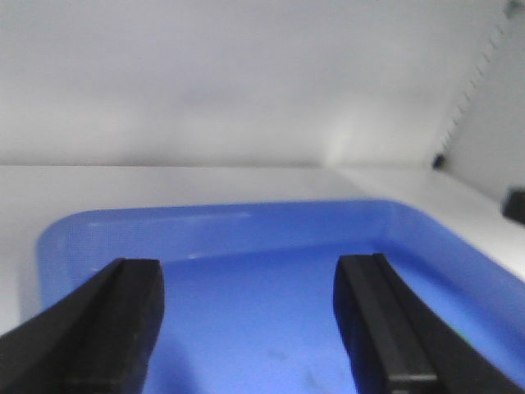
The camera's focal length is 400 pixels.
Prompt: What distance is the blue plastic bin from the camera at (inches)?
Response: 10.5

